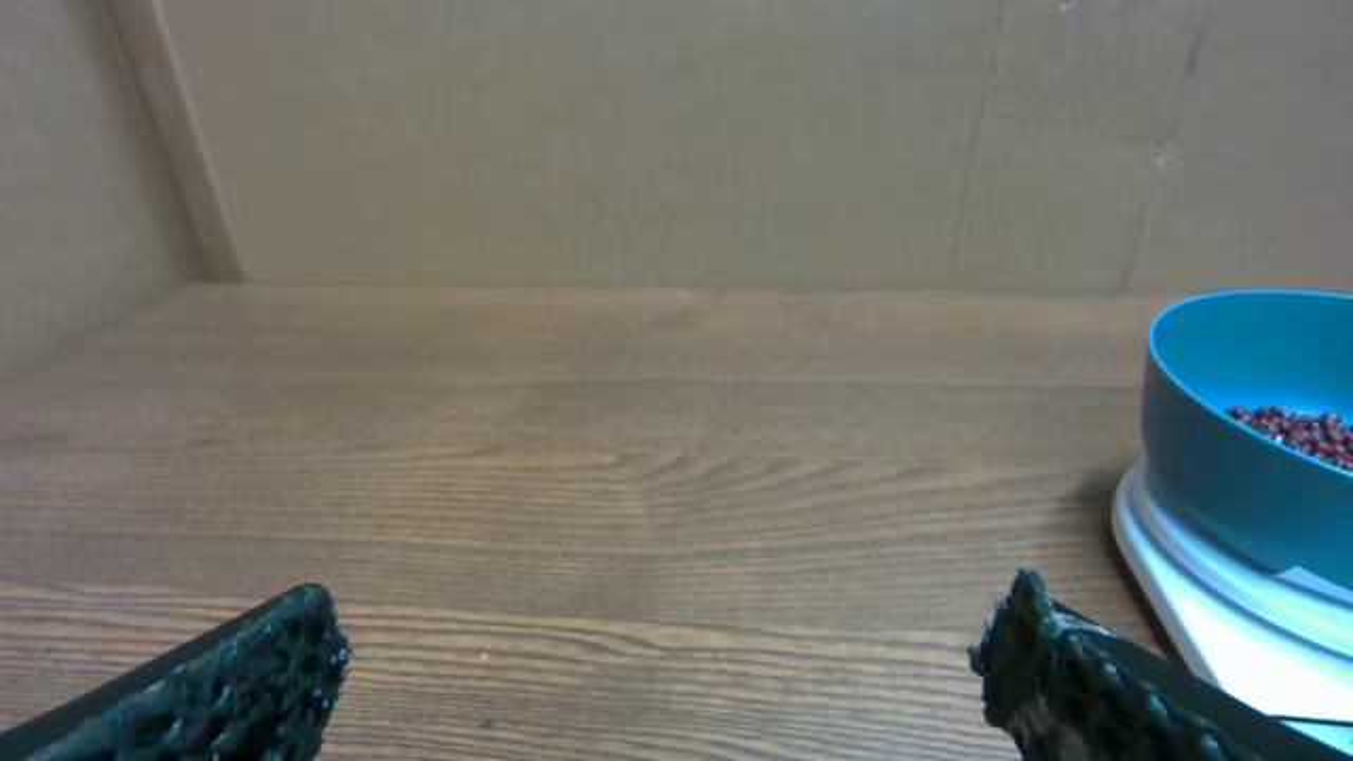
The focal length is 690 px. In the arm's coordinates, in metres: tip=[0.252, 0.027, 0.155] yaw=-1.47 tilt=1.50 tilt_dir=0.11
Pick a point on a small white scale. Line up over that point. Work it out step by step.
Small white scale: at (1256, 624)
Where the gripper would land: below the image
Error right in the image ≈ 0.219 m
Error up in the image ≈ 0.114 m
Image right, in the arm's axes = (cos(yaw), sin(yaw)) = (cos(-1.47), sin(-1.47)) = (0.101, -0.995)
Image up, in the arm's axes = (-sin(yaw), cos(yaw)) = (0.995, 0.101)
Move = error right × image right + error up × image up = 0.219 × (0.101, -0.995) + 0.114 × (0.995, 0.101) = (0.136, -0.206) m
Goal = tip + move = (0.252, 0.027) + (0.136, -0.206) = (0.388, -0.179) m
Distance to move = √(0.136² + (-0.206)²) = 0.247 m
Lined up to begin with (within 0.02 m)? 0.247 ≥ 0.02, so no
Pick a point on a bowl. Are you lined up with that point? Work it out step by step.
Bowl: at (1248, 347)
Where the gripper would land: below the image
Error right in the image ≈ 0.279 m
Error up in the image ≈ 0.235 m
Image right, in the arm's axes = (cos(yaw), sin(yaw)) = (cos(-1.47), sin(-1.47)) = (0.101, -0.995)
Image up, in the arm's axes = (-sin(yaw), cos(yaw)) = (0.995, 0.101)
Move = error right × image right + error up × image up = 0.279 × (0.101, -0.995) + 0.235 × (0.995, 0.101) = (0.262, -0.254) m
Goal = tip + move = (0.252, 0.027) + (0.262, -0.254) = (0.514, -0.227) m
Distance to move = √(0.262² + (-0.254)²) = 0.365 m
Lined up (within 0.02 m)? 0.365 ≥ 0.02, so no
